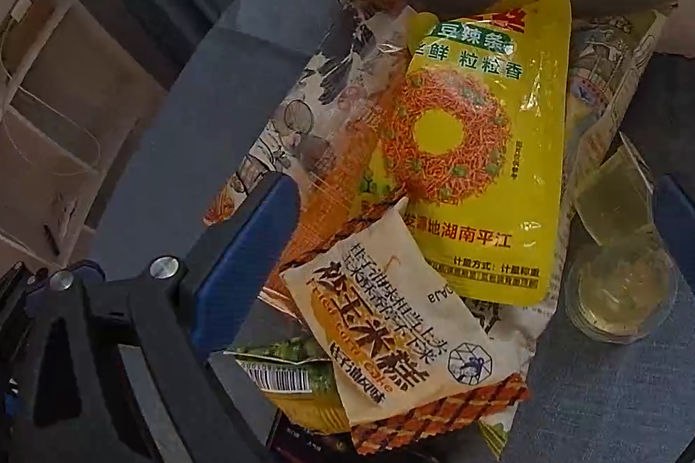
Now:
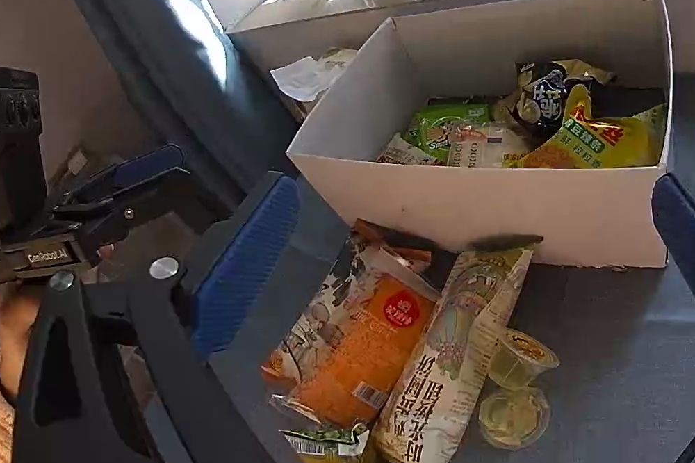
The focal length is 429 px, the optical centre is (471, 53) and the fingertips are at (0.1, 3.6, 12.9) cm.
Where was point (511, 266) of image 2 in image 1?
[641, 35]
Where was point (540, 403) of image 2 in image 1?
[663, 259]
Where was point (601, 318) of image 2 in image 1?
out of view
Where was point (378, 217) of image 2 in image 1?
out of view
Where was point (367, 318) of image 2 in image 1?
[376, 124]
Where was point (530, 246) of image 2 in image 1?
[665, 10]
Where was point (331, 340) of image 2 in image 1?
[315, 166]
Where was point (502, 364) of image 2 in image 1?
[606, 197]
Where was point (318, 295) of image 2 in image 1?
[296, 88]
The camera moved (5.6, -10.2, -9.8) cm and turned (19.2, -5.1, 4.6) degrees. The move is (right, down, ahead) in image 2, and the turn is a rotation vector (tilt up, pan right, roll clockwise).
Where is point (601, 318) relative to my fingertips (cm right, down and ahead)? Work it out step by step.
Same point in image 1: out of view, so can't triangulate
Depth ~ 24.4 cm
Right of the camera ~ 9.0 cm
Down from the camera ~ 18.2 cm
Offset = (right, down, depth) - fingertips = (9.0, 18.2, 24.4) - (0.1, 3.6, 12.9) = (8.9, 14.6, 11.5) cm
Between the fingers? no
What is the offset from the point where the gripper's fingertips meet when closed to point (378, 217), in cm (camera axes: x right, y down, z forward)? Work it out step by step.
Same point in image 1: out of view, so can't triangulate
Depth ~ 33.1 cm
Right of the camera ~ -7.7 cm
Down from the camera ~ 13.6 cm
Offset = (right, down, depth) - fingertips = (-7.7, 13.6, 33.1) - (0.1, 3.6, 12.9) = (-7.8, 10.0, 20.2) cm
Between the fingers? no
